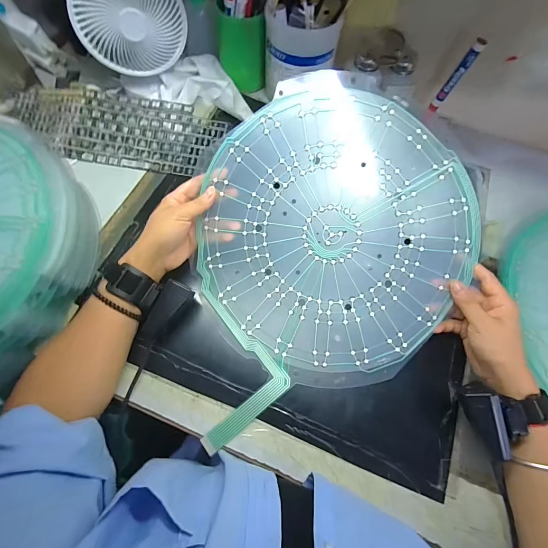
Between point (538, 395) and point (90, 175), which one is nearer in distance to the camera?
point (538, 395)

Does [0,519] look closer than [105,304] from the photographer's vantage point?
Yes

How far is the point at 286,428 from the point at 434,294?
24.2 centimetres

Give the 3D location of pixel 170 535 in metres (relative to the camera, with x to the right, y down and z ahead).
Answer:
(-0.075, 0.189, 0.214)

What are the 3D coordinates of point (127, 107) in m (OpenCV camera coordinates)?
(-0.238, -0.271, 0.481)

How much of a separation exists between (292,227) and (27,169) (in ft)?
1.074

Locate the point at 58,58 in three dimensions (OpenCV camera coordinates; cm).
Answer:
(-37.4, -37.4, 51.4)

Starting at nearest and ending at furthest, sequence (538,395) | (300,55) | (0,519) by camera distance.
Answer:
(0,519), (538,395), (300,55)

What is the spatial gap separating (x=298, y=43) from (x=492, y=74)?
0.309m

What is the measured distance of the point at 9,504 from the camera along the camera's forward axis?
0.197 m

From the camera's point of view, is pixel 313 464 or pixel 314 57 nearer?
pixel 313 464

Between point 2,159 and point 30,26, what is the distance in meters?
0.261

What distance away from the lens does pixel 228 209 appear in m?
0.384

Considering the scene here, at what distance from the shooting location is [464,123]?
52.7cm

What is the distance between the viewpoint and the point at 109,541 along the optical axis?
21.2 centimetres

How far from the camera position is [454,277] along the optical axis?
36.4cm

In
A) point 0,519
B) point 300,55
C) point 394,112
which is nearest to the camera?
point 0,519

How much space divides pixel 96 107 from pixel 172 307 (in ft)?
1.217

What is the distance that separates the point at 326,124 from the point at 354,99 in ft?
0.142

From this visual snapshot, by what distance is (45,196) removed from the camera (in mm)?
348

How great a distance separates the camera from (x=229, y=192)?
379 mm

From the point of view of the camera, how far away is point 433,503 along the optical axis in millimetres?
321

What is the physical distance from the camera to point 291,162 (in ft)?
1.217
